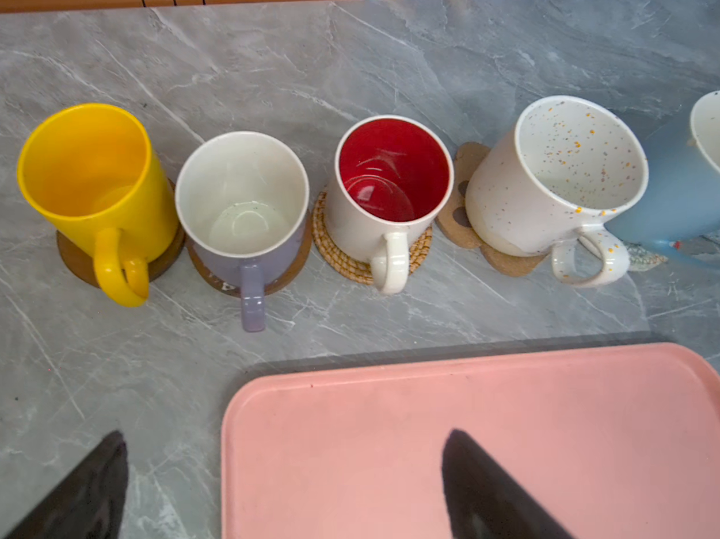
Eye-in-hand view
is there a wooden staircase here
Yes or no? No.
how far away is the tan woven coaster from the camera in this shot Maybe 338 millimetres.
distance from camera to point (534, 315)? Around 363 millimetres.
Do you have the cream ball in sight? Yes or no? No.
